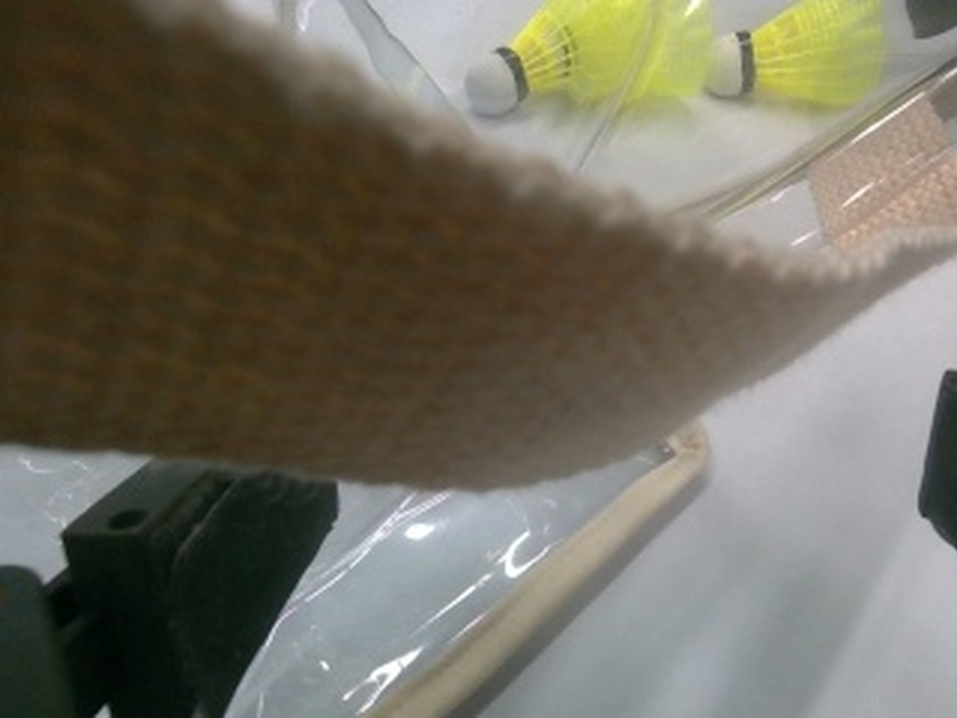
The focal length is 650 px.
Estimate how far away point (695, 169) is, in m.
0.290
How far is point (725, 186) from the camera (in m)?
0.280
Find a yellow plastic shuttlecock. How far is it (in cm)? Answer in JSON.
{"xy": [811, 58], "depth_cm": 32.0}
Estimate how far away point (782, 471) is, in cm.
18.7
